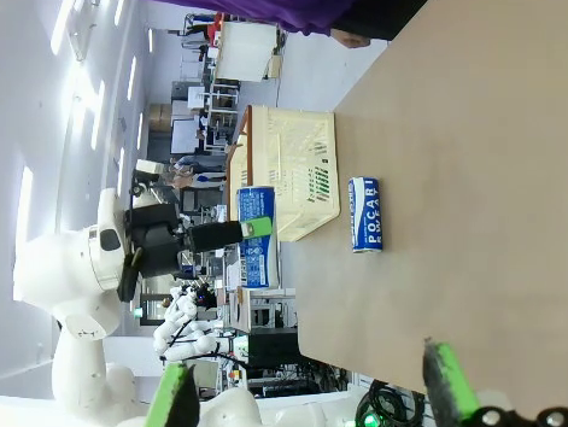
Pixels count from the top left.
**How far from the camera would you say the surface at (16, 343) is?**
8 feet

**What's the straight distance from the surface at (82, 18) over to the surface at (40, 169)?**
5 feet

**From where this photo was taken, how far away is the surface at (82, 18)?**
12 feet

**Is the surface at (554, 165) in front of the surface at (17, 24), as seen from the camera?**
Yep

